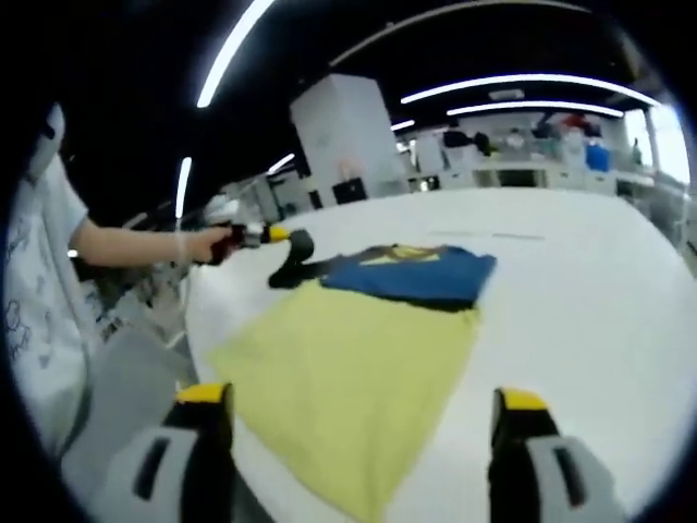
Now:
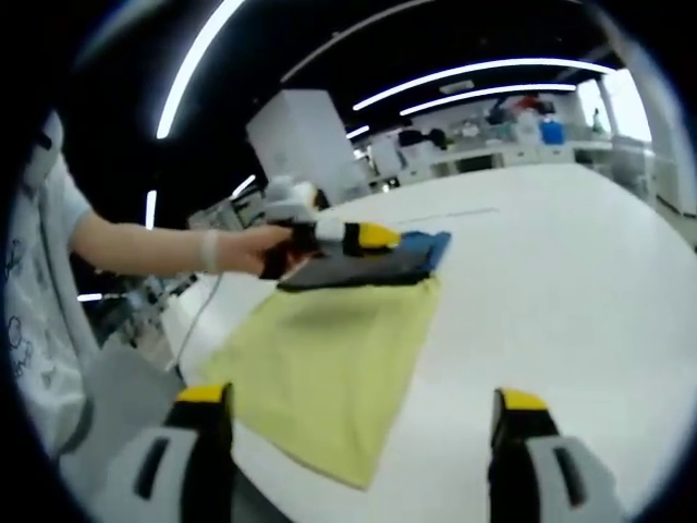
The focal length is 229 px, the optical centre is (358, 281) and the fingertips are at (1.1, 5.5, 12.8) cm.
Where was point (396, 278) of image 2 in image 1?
[437, 300]
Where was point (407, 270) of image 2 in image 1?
[449, 294]
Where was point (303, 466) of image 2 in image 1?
[311, 492]
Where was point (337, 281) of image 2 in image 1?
[371, 289]
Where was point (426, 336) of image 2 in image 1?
[463, 372]
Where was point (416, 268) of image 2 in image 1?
[458, 293]
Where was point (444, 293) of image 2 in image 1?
[484, 325]
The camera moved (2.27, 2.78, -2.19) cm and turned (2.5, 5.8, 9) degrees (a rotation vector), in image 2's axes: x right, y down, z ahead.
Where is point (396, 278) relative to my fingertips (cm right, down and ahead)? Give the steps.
Same point in image 1: (437, 300)
Lens distortion: small
With the camera's turn undone = (437, 300) rotated by (-2.5, -5.8, -9) degrees = (415, 299)
Parallax in y = 299 - 278 = 21 px
Pixels from centre = 299 - 281 = 18 px
Depth = (focal length * move down - pixels from centre * move ahead) / parallax = (229 * 2.78 - 18 * (-2.19)) / 21 = (636.62 - (-39.42)) / 21 = 676.04 / 21 = 32.2 cm
Right of the camera: about 5.5 cm
Down from the camera: about -0.4 cm
Offset = (right, down, depth) - fingertips = (5.5, -0.4, 32.2) - (1.1, 5.5, 12.8) = (4.4, -5.9, 19.4) cm
Between the fingers? no
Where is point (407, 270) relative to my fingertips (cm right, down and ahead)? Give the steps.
Same point in image 1: (449, 294)
Lens distortion: small
With the camera's turn undone = (449, 294) rotated by (-2.5, -5.8, -9) degrees = (425, 291)
Parallax in y = 291 - 270 = 21 px
Pixels from centre = 291 - 281 = 10 px
Depth = (focal length * move down - pixels from centre * move ahead) / parallax = (229 * 2.78 - 10 * (-2.19)) / 21 = (636.62 - (-21.9)) / 21 = 658.52 / 21 = 31.4 cm
Right of the camera: about 6.9 cm
Down from the camera: about -1.5 cm
Offset = (right, down, depth) - fingertips = (6.9, -1.5, 31.4) - (1.1, 5.5, 12.8) = (5.8, -7.0, 18.6) cm
Between the fingers? no
